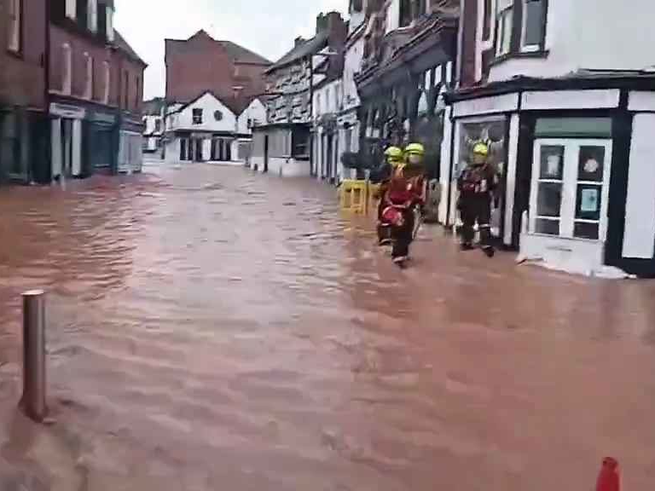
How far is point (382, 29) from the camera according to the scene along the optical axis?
3461 centimetres

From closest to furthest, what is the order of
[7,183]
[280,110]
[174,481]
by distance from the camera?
[174,481] → [7,183] → [280,110]

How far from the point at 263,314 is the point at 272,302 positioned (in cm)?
79

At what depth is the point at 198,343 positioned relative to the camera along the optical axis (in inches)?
342

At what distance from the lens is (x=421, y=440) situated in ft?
20.0

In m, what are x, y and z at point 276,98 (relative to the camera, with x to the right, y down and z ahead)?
(-4.09, -11.87, 78.11)

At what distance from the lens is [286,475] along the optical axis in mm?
5444

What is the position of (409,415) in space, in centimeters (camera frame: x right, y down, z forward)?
(57, 117, 664)

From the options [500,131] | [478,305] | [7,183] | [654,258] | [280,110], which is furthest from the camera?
[280,110]

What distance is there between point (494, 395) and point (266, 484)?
243 centimetres

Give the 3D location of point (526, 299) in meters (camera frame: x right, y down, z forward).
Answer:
(2.39, 0.65, 11.59)

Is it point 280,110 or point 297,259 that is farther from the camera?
point 280,110

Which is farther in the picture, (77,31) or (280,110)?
(280,110)

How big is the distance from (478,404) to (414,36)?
19275mm

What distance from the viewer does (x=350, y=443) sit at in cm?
601

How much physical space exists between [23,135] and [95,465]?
29.7 meters

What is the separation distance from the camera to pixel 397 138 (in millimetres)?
27857

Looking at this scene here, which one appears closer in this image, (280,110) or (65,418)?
(65,418)

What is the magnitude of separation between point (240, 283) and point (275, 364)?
4.25m

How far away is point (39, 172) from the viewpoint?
116 feet

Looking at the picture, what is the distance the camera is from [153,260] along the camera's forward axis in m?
14.1

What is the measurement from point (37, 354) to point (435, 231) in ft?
46.9

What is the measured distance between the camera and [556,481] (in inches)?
215
